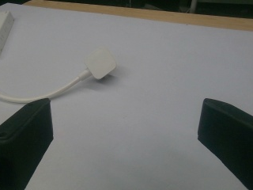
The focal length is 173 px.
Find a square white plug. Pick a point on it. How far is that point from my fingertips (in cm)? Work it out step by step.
Where the fingertips would meet: at (119, 105), depth ≈ 11.2 cm
Square white plug: at (100, 62), depth ≈ 23.9 cm
Forward = object depth - fingertip depth = 23.9 - 11.2 = 12.7 cm
Right of the fingertips ≈ -1.7 cm
Down from the fingertips ≈ -5.1 cm
Total distance = √(forward² + right² + down²) = √(12.7² + (-1.7)² + (-5.1)²) = 13.8 cm
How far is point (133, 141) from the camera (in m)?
0.187
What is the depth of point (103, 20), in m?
0.398
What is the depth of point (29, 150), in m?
0.069
